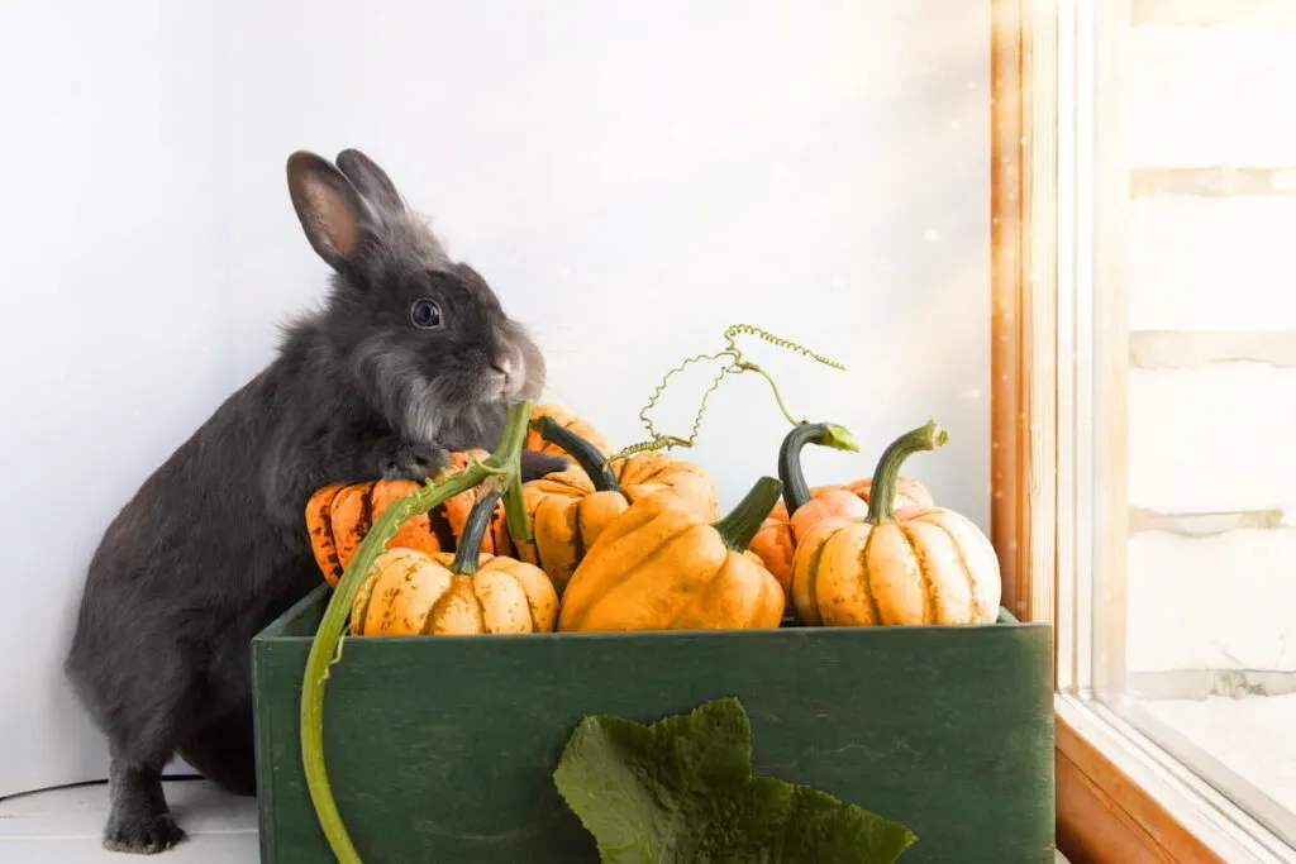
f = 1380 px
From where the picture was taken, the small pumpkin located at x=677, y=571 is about 62.6 cm away.
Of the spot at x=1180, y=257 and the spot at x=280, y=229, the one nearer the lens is the spot at x=1180, y=257.
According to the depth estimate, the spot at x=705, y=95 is 88.4 cm from the camera.
